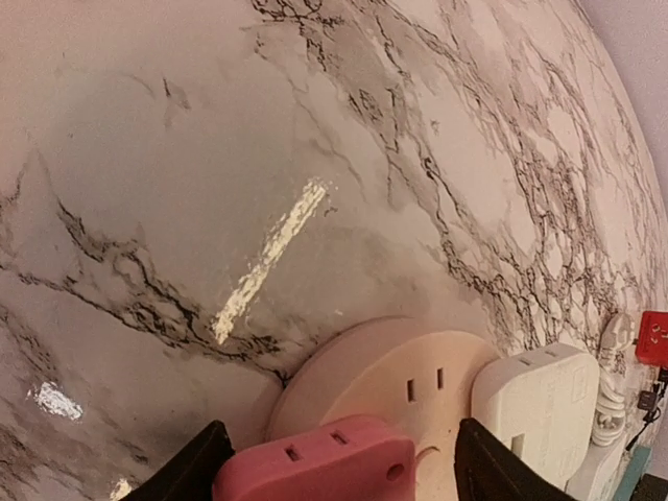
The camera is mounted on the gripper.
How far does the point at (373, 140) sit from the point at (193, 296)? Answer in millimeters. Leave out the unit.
86

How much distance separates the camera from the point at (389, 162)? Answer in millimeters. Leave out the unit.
134

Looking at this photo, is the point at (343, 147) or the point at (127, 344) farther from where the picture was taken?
point at (343, 147)

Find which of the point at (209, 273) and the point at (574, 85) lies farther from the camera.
point at (574, 85)

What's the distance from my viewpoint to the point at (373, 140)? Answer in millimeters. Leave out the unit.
131

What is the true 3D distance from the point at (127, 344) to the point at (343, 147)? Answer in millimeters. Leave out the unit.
99

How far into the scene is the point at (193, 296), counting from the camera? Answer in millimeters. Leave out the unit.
100

